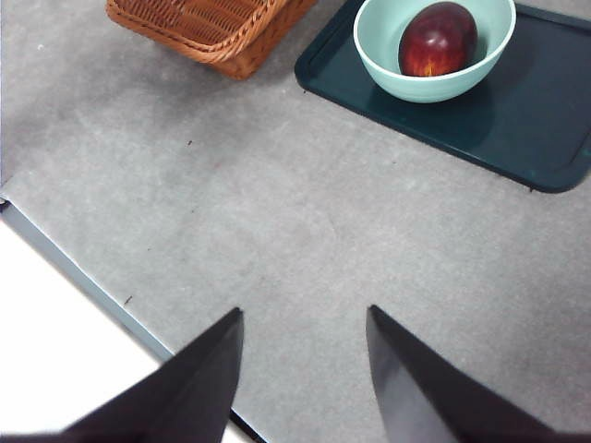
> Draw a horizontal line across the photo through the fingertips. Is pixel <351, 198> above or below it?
above
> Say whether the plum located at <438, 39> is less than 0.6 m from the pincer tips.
yes
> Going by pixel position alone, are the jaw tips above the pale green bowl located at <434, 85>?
no
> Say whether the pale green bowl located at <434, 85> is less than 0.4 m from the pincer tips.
yes
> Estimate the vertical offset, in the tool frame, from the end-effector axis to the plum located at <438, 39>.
up 0.085 m
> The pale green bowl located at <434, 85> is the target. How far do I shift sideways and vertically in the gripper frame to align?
right 0.095 m, then up 0.054 m
